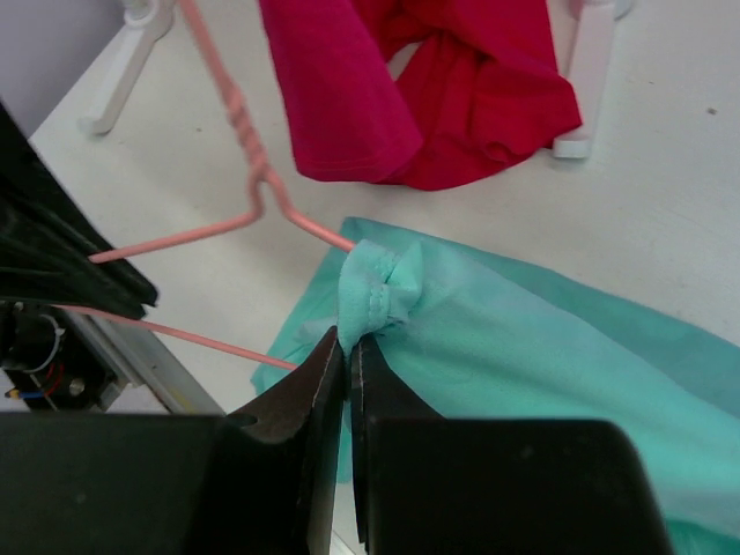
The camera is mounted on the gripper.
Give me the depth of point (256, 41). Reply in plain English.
It's roughly 0.562m from the lens.
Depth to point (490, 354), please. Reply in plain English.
Roughly 0.255m from the viewpoint.
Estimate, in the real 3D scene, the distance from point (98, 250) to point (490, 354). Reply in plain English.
Just about 0.208m.
